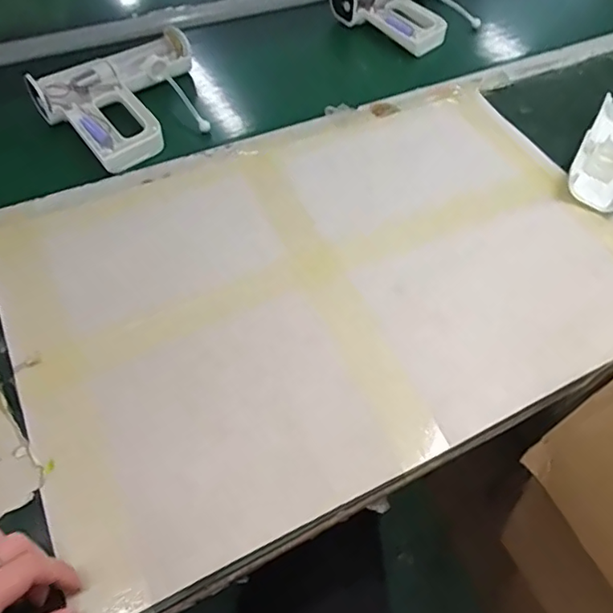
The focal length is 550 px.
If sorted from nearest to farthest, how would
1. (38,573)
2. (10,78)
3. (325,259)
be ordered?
(38,573) < (325,259) < (10,78)

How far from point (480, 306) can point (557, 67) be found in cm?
51.2

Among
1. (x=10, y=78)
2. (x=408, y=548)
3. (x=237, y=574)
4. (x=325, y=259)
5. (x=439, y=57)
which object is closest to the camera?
(x=237, y=574)

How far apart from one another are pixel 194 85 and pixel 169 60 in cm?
5.4

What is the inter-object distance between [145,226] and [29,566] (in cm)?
33.1

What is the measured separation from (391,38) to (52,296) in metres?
0.704

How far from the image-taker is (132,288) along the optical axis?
551mm

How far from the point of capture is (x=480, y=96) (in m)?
0.776

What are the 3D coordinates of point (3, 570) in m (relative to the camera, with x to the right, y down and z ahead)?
(-0.191, 0.167, 0.354)

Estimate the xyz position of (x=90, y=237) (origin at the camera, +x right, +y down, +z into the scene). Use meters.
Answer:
(-0.223, -0.071, 0.575)

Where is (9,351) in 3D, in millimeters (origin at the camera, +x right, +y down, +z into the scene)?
(-269, 41, 507)

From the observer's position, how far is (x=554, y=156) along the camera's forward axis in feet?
2.339

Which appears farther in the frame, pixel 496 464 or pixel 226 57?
pixel 496 464

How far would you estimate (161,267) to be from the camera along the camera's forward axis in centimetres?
55.8

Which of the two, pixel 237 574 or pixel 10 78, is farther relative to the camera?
pixel 10 78

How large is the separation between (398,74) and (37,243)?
2.147ft

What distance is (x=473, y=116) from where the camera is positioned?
749 mm

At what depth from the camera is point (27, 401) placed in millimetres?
478

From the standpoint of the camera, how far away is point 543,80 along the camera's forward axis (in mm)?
812

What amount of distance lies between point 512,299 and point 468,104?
34.0 centimetres

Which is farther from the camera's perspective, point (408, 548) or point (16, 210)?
point (408, 548)

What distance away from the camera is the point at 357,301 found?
0.547m

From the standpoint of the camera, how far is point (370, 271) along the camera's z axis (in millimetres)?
569
